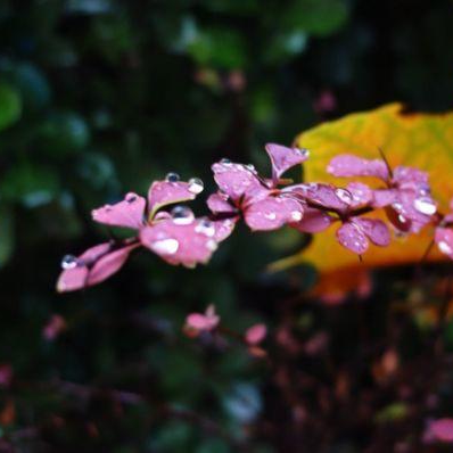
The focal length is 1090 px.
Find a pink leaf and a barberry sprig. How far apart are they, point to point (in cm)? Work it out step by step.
Pink leaf: at (179, 243), depth ≈ 25.2 cm
Barberry sprig: at (282, 212), depth ≈ 26.8 cm
Offset across the image ≈ 2.5 cm
Depth offset = 26.8 − 25.2 = 1.6 cm
Total distance = √(offset across the image² + depth offset²) = √(2.5² + 1.6²) = 3.0 cm
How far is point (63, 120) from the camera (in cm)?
42.7
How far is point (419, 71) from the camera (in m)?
0.458
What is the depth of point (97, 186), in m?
0.437
